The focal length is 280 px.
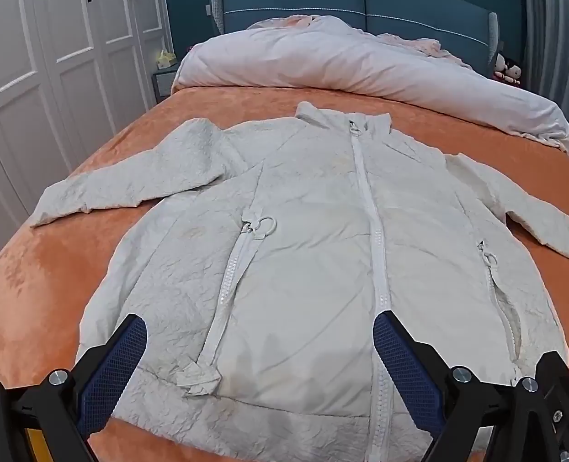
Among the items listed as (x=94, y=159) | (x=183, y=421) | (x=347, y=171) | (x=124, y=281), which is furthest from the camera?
(x=94, y=159)

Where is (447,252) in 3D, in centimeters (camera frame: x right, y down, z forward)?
(18.8, 2.3, 28.7)

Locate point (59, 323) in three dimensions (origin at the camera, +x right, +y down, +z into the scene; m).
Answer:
(-0.263, 0.109, 0.243)

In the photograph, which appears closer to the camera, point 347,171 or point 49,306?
point 49,306

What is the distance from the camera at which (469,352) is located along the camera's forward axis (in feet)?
0.646

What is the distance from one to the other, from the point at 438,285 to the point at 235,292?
203mm

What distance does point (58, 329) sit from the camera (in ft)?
0.776

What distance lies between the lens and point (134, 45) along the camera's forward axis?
51.57 inches

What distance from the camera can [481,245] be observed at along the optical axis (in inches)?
11.94

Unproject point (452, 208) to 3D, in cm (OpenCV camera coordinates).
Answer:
(25.0, -3.5, 36.6)

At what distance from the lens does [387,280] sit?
0.266 m

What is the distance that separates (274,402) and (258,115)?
68.3 cm

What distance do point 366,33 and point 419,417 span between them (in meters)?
1.706

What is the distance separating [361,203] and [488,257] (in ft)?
0.619

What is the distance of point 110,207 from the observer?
0.403 meters

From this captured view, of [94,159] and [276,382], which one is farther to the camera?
[94,159]

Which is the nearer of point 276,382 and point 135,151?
point 276,382

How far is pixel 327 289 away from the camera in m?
0.255

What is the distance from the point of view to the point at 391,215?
13.43 inches

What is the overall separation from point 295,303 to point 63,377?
0.666 feet

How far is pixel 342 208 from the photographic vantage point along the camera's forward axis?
34.6cm

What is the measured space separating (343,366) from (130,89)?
1820 millimetres

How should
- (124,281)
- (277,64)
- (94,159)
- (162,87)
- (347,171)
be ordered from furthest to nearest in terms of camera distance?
(162,87), (277,64), (94,159), (347,171), (124,281)
